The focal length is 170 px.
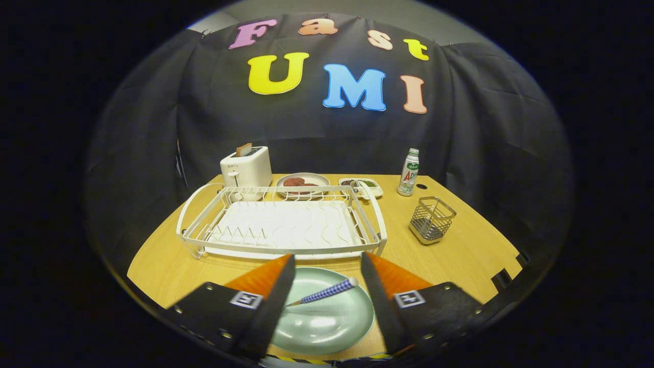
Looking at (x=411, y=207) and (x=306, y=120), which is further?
(x=306, y=120)

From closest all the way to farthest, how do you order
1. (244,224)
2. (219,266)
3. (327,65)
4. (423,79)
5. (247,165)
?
(219,266) → (244,224) → (247,165) → (327,65) → (423,79)

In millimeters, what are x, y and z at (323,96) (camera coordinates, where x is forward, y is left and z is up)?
(734, 41, 557)

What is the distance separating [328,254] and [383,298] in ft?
0.89

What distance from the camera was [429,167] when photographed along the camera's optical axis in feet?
3.25

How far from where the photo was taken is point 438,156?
3.117ft

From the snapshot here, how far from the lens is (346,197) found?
0.56 metres

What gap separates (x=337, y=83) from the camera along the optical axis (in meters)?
0.71

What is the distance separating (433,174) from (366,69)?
89.5 cm

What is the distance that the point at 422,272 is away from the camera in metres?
0.27

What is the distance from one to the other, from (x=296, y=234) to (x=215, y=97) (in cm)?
91.0

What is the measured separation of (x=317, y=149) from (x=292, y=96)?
35.4cm

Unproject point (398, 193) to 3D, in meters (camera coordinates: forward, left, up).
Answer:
(0.654, -0.275, -0.013)

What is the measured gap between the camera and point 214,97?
0.60 m

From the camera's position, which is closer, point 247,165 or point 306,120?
point 247,165

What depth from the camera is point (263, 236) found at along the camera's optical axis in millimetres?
367

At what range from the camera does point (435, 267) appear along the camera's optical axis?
0.28 metres

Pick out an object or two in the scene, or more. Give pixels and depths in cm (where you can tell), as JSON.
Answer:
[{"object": "small tray", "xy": [375, 191]}, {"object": "spoon", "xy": [324, 292]}, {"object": "white dish rack", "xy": [281, 225], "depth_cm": 41.1}, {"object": "wire mesh basket", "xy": [431, 219]}, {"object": "bottle", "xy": [409, 173], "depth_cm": 58.4}, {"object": "pale green plate", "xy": [327, 322]}]
